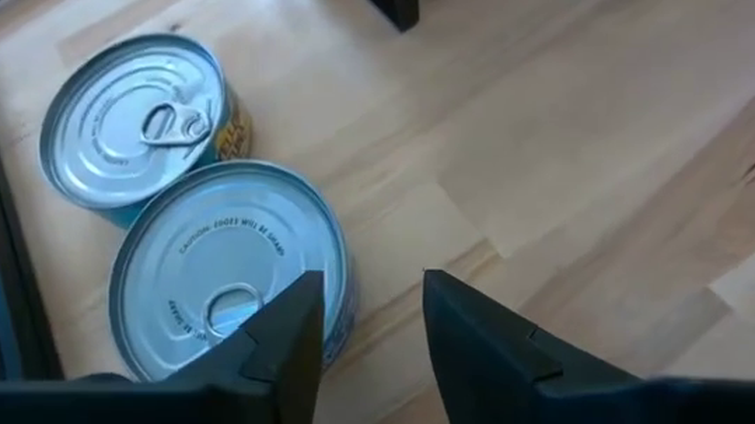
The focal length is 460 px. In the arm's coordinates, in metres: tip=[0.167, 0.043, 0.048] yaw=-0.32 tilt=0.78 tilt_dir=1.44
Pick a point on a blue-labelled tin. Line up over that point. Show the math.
Blue-labelled tin: at (216, 258)
Where the gripper would land: (398, 334)
Offset right in the image ≈ -0.059 m
Offset up in the image ≈ 0.024 m
Image right, in the arm's axes = (cos(yaw), sin(yaw)) = (cos(-0.32), sin(-0.32)) = (0.949, -0.315)
Image up, in the arm's axes = (-sin(yaw), cos(yaw)) = (0.315, 0.949)
Move = offset right × image right + offset up × image up = -0.059 × (0.949, -0.315) + 0.024 × (0.315, 0.949) = (-0.048, 0.041) m
New position = tip + move = (0.167, 0.043) + (-0.048, 0.041) = (0.119, 0.084) m
Distance to move = √((-0.048)² + 0.041²) = 0.063 m
Already lined up (within 0.02 m)? 0.063 ≥ 0.02, so no
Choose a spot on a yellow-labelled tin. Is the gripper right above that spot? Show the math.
Yellow-labelled tin: at (140, 114)
Where the gripper would land: (398, 334)
Offset right in the image ≈ -0.101 m
Offset up in the image ≈ 0.090 m
Image right, in the arm's axes = (cos(yaw), sin(yaw)) = (cos(-0.32), sin(-0.32)) = (0.949, -0.315)
Image up, in the arm's axes = (-sin(yaw), cos(yaw)) = (0.315, 0.949)
Move = offset right × image right + offset up × image up = -0.101 × (0.949, -0.315) + 0.090 × (0.315, 0.949) = (-0.067, 0.117) m
New position = tip + move = (0.167, 0.043) + (-0.067, 0.117) = (0.100, 0.160) m
Distance to move = √((-0.067)² + 0.117²) = 0.135 m
Lined up (within 0.02 m)? 0.135 ≥ 0.02, so no
